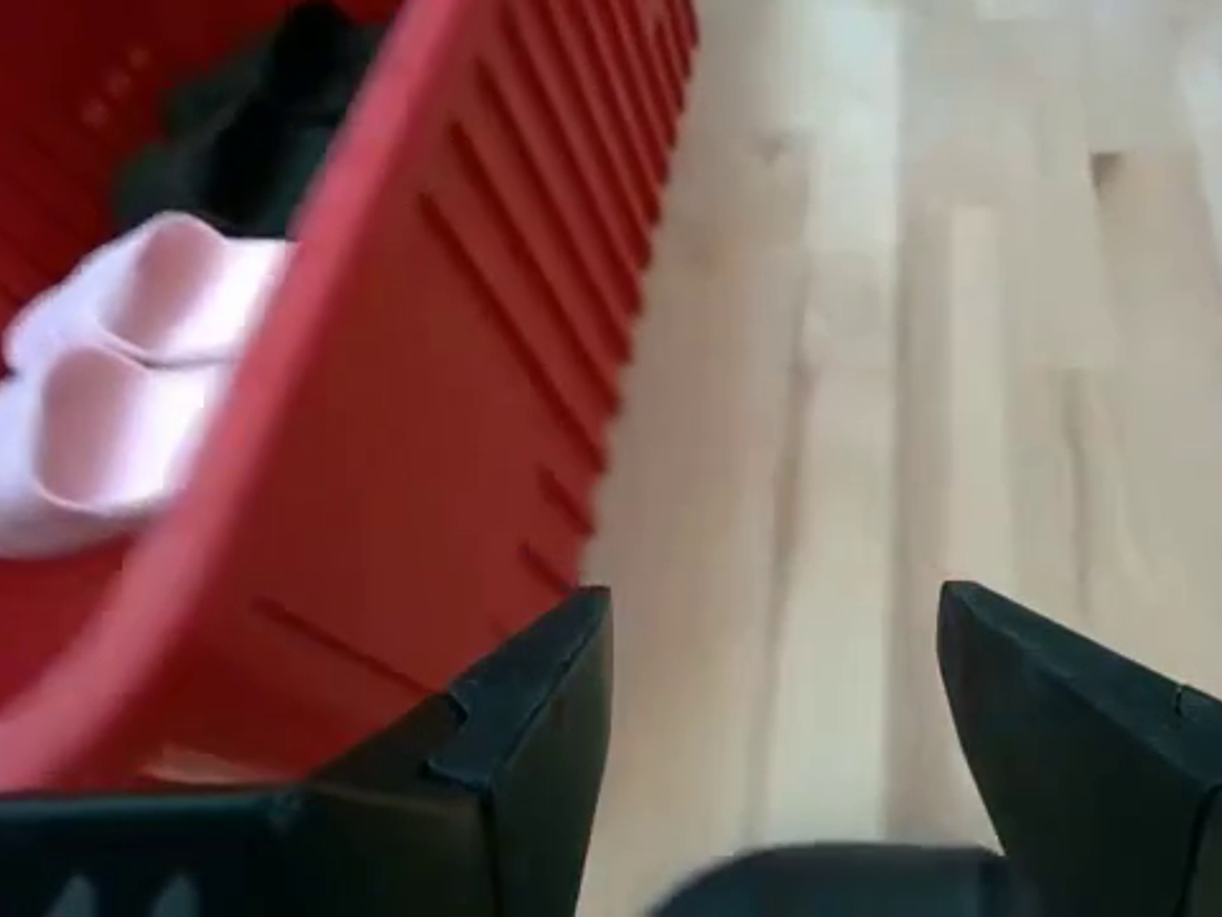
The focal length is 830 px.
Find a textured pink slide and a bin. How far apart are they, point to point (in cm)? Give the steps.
Textured pink slide: at (57, 467), depth ≈ 40.7 cm
Bin: at (197, 653), depth ≈ 15.8 cm
Gap in the image plane ≈ 22.6 cm
Depth gap = 40.7 − 15.8 = 24.9 cm
Distance = √(gap in the image plane² + depth gap²) = √(22.6² + 24.9²) = 33.6 cm
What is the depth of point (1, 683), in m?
0.394
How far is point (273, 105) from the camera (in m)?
0.541
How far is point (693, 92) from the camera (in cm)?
52.0
